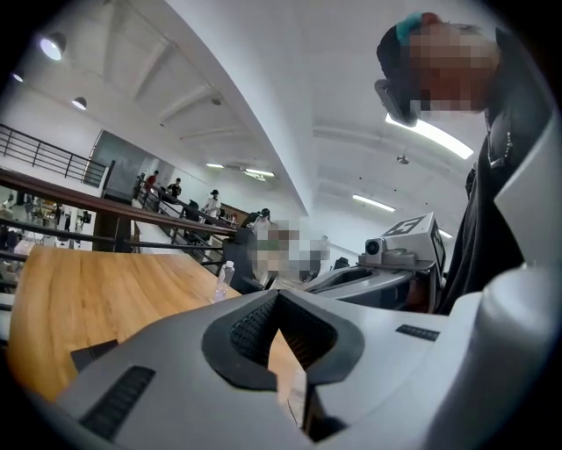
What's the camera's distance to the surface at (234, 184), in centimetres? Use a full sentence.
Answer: From where the picture was taken, the surface at (234, 184) is about 559.1 cm away.
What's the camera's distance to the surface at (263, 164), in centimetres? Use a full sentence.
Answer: From where the picture was taken, the surface at (263, 164) is about 459.4 cm away.
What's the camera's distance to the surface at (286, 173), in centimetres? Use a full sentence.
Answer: From where the picture was taken, the surface at (286, 173) is about 208.7 cm away.
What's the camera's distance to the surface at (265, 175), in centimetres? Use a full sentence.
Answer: From where the picture was taken, the surface at (265, 175) is about 447.5 cm away.
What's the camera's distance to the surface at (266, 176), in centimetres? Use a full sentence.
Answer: From where the picture was taken, the surface at (266, 176) is about 462.4 cm away.
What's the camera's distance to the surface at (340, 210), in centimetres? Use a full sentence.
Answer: From where the picture was taken, the surface at (340, 210) is about 454.9 cm away.
